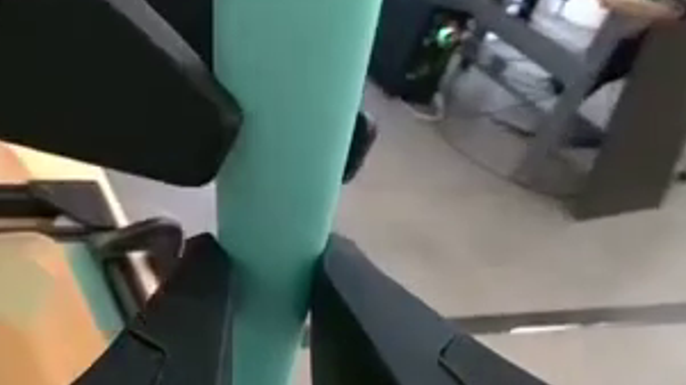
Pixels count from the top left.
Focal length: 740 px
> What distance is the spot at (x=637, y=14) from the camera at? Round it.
2.95 m
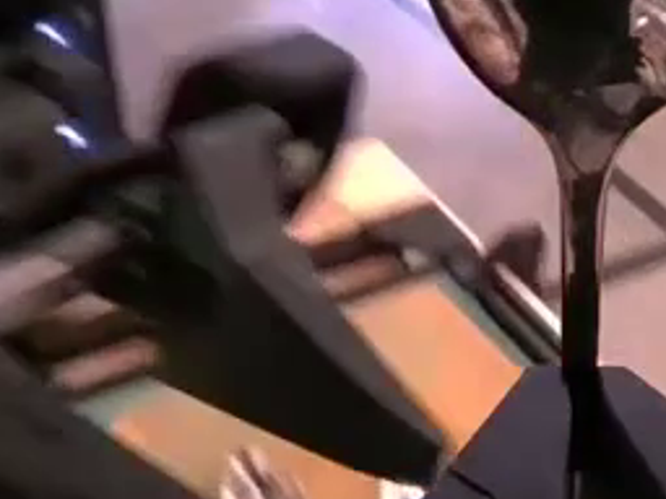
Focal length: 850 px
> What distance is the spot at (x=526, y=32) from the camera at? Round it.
0.10 m
